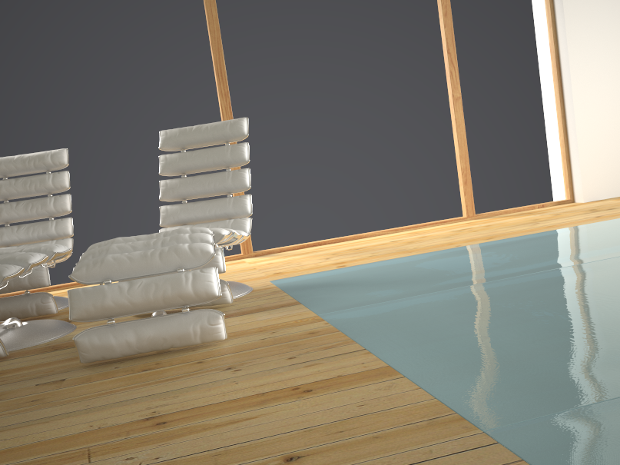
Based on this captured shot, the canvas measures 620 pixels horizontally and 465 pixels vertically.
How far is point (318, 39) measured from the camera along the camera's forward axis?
5245 mm

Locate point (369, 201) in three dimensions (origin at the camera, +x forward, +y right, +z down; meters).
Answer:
(5.43, 0.47, -0.25)

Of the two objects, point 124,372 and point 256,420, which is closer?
point 256,420

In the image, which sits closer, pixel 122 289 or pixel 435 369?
pixel 435 369

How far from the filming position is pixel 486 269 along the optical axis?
3403 millimetres

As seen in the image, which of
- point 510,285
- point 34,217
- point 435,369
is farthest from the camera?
point 34,217

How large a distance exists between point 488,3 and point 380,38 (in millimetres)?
987

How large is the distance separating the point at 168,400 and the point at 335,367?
519 millimetres

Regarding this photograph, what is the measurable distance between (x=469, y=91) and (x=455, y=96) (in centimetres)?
14

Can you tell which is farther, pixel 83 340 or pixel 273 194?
pixel 273 194

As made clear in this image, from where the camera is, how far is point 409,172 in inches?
216

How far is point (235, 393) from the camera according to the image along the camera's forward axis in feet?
6.63

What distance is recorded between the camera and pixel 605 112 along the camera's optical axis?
5739 millimetres

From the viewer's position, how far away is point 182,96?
5.02 m

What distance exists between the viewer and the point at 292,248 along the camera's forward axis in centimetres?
528

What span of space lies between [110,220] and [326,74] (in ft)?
6.51

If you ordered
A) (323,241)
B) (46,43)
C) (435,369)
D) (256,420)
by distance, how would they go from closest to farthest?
(256,420) < (435,369) < (46,43) < (323,241)

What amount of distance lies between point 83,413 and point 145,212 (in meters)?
3.10

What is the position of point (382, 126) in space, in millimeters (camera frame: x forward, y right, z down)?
(5420, 581, -844)

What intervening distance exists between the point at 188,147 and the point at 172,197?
1.09 ft

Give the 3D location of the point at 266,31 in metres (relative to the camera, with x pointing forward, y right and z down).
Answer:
(5.15, -0.33, -1.53)

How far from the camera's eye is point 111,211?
16.2 ft

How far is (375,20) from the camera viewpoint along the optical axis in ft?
17.6
